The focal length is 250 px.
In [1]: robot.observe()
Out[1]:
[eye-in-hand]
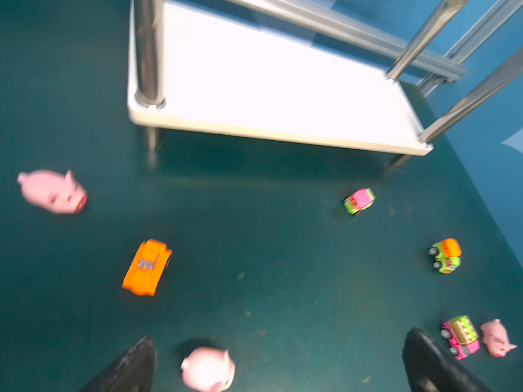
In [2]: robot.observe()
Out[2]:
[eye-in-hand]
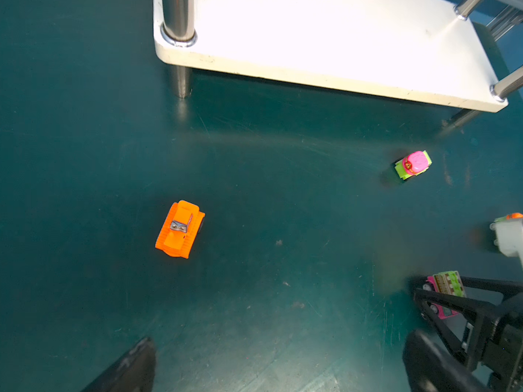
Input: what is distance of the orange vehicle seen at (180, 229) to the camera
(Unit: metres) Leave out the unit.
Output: 0.204
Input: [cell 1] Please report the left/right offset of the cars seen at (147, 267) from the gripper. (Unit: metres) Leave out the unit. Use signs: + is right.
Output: -0.118
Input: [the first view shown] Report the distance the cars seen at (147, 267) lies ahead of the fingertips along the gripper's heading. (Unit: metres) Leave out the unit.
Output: 0.118
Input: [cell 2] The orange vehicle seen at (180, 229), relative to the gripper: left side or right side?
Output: left
